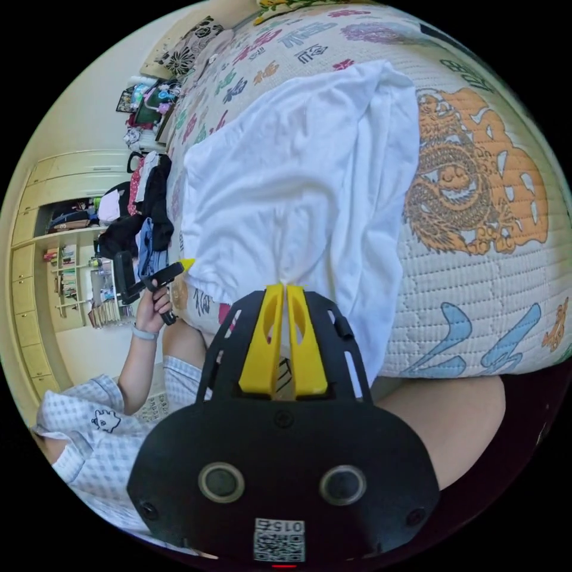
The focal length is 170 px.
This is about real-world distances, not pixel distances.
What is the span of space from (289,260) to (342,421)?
0.133 meters

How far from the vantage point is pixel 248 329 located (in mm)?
83

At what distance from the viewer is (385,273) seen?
102 millimetres

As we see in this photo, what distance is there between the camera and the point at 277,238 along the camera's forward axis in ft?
0.520

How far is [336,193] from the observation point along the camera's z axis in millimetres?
115

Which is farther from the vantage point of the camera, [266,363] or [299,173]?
[299,173]

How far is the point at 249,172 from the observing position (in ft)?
0.546

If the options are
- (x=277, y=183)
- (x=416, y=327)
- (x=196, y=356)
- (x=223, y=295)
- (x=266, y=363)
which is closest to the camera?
(x=266, y=363)

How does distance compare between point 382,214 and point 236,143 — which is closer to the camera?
point 382,214

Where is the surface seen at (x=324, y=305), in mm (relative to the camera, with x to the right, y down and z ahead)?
(23, 9, 98)

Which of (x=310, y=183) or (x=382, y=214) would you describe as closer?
(x=382, y=214)

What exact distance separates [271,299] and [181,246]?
386 millimetres

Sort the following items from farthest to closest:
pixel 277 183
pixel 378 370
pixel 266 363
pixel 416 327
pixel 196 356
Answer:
pixel 196 356 → pixel 277 183 → pixel 378 370 → pixel 416 327 → pixel 266 363

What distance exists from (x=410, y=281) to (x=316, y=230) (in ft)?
0.269

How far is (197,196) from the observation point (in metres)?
0.246

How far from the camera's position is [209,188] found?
0.716 ft

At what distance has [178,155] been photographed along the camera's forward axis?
375 millimetres

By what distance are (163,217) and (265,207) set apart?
0.457m

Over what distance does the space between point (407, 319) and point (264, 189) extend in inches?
6.95

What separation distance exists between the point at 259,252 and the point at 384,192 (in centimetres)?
13.2

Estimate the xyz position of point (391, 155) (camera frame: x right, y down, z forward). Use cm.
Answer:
(7.4, -9.4, 7.9)

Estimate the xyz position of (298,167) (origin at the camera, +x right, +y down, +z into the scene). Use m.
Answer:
(0.012, -0.110, 0.126)

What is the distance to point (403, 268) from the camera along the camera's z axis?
0.094m
